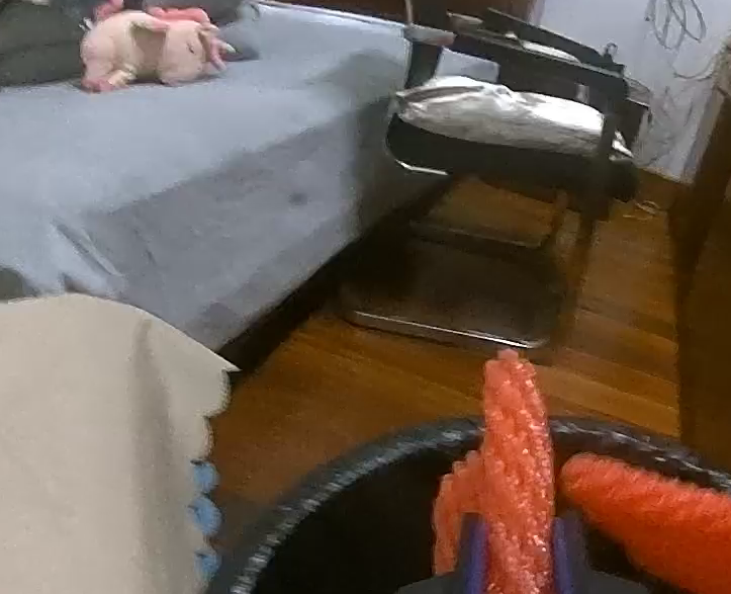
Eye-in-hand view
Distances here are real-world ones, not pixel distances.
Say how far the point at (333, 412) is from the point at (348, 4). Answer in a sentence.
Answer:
It comes to 1865 mm.
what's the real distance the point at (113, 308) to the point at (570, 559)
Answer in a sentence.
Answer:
I get 386 mm.
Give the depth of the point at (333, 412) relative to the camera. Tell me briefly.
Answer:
Close to 1092 mm.
